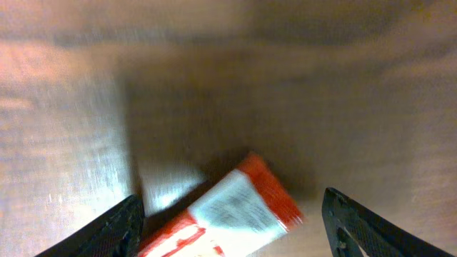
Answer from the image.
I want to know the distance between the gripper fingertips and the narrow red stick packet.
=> It measures 1.1 cm.
